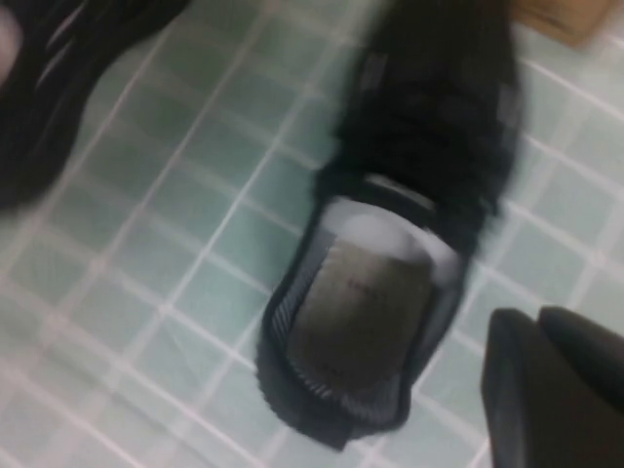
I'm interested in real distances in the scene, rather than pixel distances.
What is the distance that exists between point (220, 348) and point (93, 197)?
120mm

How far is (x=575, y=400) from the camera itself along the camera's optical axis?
78 millimetres

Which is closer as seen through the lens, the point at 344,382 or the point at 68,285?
the point at 344,382

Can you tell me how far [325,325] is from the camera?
316 millimetres

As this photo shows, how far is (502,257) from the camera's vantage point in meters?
0.34

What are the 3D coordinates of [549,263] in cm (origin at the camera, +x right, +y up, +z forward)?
(13.7, -1.0, 34.1)

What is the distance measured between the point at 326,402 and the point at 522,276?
13.5 centimetres

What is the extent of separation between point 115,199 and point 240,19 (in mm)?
137

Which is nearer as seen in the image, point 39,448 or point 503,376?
point 503,376

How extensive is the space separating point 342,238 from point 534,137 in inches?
5.46

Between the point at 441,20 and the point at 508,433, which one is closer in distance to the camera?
the point at 508,433

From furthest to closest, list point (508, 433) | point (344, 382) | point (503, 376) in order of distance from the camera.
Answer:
point (344, 382), point (503, 376), point (508, 433)

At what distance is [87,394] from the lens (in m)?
0.34

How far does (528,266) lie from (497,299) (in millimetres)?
26

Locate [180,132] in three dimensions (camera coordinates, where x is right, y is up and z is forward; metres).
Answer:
(-0.079, 0.070, 0.364)

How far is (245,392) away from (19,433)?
0.431ft

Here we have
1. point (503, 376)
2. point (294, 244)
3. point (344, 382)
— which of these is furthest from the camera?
point (294, 244)

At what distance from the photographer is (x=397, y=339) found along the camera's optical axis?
1.031 feet

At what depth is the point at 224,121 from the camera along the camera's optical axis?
14.31 inches

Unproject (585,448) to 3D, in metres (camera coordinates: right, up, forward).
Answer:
(0.029, -0.021, 0.062)

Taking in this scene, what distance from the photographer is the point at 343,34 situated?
0.37 m

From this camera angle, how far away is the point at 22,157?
35.2 centimetres

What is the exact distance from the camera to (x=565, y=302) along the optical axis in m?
0.34
